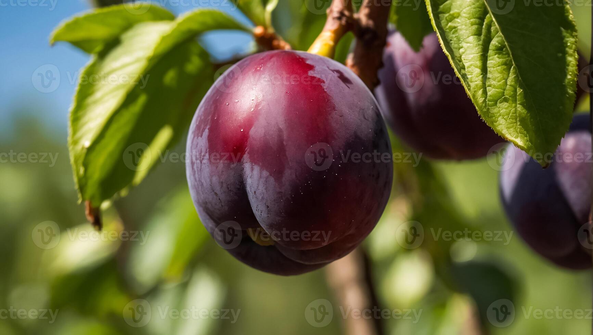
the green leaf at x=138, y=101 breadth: 0.033 m
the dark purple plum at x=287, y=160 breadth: 0.050 m
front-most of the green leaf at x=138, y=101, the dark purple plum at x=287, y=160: the dark purple plum
